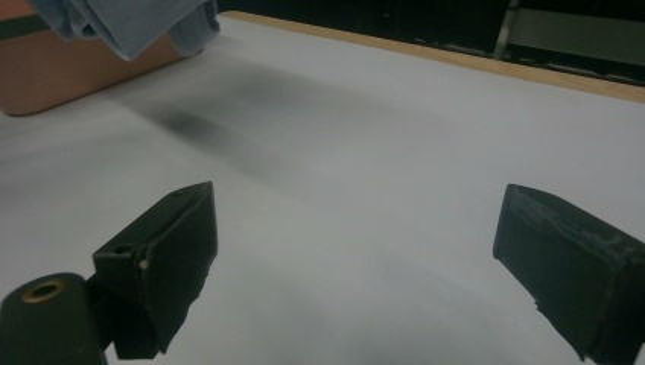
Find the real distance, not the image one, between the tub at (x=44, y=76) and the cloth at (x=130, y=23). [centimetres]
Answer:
21.6 centimetres
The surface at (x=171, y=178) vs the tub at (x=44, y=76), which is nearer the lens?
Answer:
the surface at (x=171, y=178)
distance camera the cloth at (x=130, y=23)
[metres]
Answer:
0.195 metres
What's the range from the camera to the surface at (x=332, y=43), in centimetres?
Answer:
47.9 centimetres
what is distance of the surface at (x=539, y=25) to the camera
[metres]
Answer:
1.399 metres
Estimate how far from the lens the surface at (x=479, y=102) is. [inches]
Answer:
13.2 inches
